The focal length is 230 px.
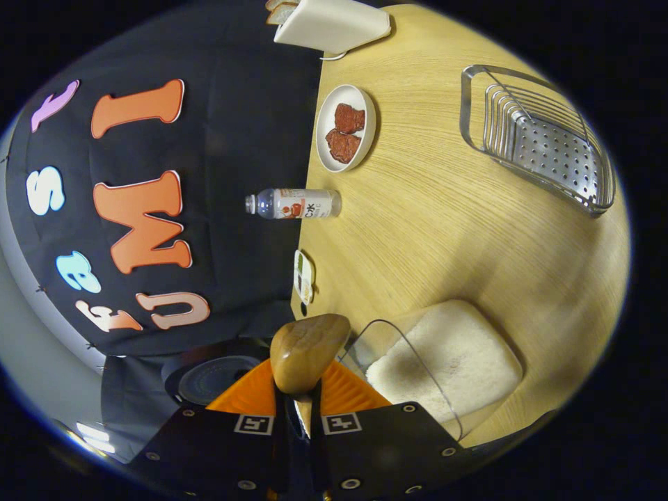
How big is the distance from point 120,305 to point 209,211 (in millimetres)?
649

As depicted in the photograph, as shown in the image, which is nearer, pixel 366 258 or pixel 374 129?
pixel 374 129

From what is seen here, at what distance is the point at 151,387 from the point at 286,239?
3.808 ft

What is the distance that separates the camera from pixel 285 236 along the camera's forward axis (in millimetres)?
750

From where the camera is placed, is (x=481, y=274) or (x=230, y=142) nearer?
(x=481, y=274)

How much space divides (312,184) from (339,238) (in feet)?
0.714

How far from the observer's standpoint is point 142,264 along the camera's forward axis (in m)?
0.558

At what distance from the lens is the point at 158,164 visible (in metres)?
0.423

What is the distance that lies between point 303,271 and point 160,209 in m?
0.492

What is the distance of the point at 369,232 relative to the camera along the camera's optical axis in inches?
14.86

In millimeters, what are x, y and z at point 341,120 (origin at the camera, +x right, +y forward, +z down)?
(26, 362, -278)

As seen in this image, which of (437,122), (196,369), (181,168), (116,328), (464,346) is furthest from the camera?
(116,328)

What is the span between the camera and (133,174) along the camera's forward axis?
395 mm

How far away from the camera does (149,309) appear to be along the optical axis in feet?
2.191

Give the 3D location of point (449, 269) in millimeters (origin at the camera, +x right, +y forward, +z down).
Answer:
(135, 234, 24)

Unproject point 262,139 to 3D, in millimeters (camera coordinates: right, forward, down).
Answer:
(-179, 518, -345)

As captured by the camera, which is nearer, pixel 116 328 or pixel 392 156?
pixel 392 156

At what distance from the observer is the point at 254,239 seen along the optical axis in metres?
0.705

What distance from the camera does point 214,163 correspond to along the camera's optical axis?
50.4cm

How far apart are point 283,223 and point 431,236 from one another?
546 millimetres

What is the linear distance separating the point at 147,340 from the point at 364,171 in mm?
1236

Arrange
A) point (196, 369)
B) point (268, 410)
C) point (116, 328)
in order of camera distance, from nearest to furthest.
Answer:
point (268, 410) < point (196, 369) < point (116, 328)

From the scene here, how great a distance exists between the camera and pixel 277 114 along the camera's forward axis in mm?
486
